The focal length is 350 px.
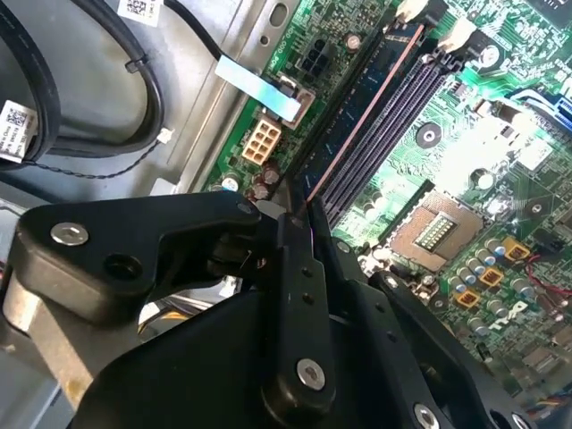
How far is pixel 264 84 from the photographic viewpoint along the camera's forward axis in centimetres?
13.5

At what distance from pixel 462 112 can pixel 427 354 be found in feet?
0.376

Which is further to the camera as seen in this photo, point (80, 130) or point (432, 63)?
point (80, 130)

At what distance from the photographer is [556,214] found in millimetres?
186

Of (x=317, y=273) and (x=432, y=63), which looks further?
(x=432, y=63)

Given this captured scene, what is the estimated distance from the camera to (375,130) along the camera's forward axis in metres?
0.158

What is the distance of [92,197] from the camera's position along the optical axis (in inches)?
7.47

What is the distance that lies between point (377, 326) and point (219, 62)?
0.110 m

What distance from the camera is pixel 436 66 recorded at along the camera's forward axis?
14.4 cm

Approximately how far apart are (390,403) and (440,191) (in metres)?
0.135

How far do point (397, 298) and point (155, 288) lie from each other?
0.069m

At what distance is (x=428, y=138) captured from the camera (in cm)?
16.5

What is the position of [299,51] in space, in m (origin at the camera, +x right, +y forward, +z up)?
(0.006, 0.146, 0.068)

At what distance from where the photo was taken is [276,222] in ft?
0.395

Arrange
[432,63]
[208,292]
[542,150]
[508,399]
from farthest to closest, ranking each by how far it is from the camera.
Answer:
[208,292] > [542,150] > [432,63] > [508,399]

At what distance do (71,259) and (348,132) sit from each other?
11.8cm

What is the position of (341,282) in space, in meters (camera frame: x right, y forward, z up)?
(0.016, 0.102, -0.020)

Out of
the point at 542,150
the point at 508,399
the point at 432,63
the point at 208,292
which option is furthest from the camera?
the point at 208,292

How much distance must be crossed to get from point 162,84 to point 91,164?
0.187 feet

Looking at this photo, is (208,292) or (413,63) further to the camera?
(208,292)

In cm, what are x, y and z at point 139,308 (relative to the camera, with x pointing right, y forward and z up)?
(-2.9, 6.9, -1.9)

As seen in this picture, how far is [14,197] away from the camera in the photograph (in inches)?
5.16

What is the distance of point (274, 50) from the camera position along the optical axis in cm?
14.7
